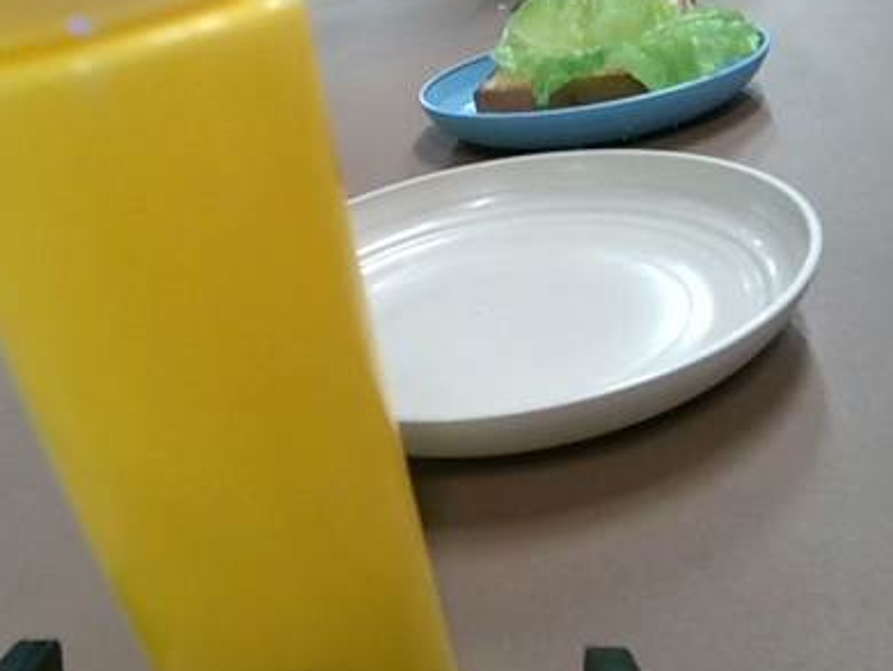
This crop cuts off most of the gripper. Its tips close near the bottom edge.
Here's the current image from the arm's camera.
Reaching the blue plate at column 637, row 115 means the fingers travel 13.4 centimetres right, 13.8 centimetres up and 28.3 centimetres forward.
Reaching the bottle at column 106, row 115 means the fingers travel 1.6 centimetres left, 9.0 centimetres up and 7.3 centimetres back.
Reaching the lettuce means the fingers travel 14.2 centimetres right, 19.9 centimetres up and 35.9 centimetres forward.
